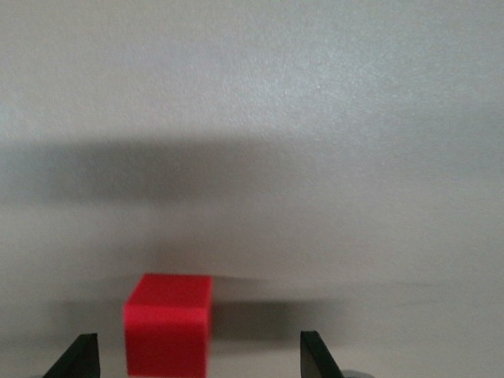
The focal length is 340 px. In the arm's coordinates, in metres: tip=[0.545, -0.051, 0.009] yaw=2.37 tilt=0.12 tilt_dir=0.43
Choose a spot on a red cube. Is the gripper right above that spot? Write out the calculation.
Red cube: pixel (168, 327)
Going straight down, the gripper lands at: (200, 338)
Offset right in the picture ≈ -0.012 m
Offset up in the picture ≈ 0.016 m
Picture right, in the arm's axes = (cos(yaw), sin(yaw)) = (cos(2.37), sin(2.37)) = (-0.717, 0.697)
Picture up, in the arm's axes = (-sin(yaw), cos(yaw)) = (-0.697, -0.717)
Move = offset right × picture right + offset up × picture up = -0.012 × (-0.717, 0.697) + 0.016 × (-0.697, -0.717) = (-0.003, -0.020) m
Target = tip + move = (0.545, -0.051) + (-0.003, -0.020) = (0.542, -0.071) m
Distance to move = √((-0.003)² + (-0.020)²) = 0.02022 m
Lined up (within 0.02 m)? 0.02022 ≥ 0.02, so no
